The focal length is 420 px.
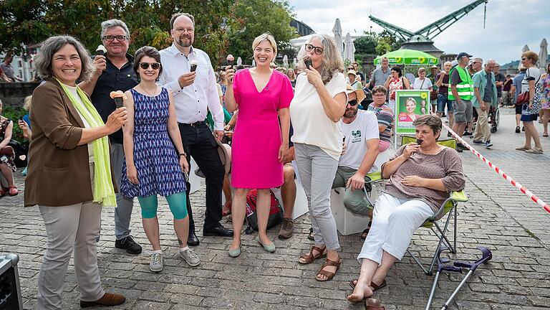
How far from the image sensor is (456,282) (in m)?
3.44

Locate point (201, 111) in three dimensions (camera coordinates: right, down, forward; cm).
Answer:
(-74, -43, 419)

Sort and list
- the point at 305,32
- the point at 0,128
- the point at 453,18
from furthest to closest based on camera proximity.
the point at 305,32, the point at 453,18, the point at 0,128

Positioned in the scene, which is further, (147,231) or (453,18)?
(453,18)

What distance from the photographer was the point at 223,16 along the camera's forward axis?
1148cm

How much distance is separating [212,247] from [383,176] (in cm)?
185

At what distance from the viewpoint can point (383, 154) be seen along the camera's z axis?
498 centimetres

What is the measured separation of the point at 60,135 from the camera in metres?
2.55

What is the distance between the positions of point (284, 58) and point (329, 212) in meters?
19.1

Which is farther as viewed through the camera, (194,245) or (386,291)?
(194,245)

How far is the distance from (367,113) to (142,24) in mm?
7479

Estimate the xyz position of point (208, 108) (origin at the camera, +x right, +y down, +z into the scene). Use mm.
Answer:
(-738, -515, 4660)

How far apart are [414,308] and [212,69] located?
2981 mm

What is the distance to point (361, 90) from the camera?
13.5ft

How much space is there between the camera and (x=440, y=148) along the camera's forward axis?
3.80 metres

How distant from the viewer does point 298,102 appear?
366 centimetres

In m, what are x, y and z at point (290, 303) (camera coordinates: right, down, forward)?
(0.12, 1.12, 3.16)

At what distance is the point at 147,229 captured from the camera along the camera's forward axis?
372 cm

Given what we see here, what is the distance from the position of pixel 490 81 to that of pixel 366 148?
23.1 ft

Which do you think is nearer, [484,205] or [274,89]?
[274,89]

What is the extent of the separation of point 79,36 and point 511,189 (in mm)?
9105

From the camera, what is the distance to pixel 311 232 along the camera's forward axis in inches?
179

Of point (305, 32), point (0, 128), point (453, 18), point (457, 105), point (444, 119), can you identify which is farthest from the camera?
point (305, 32)
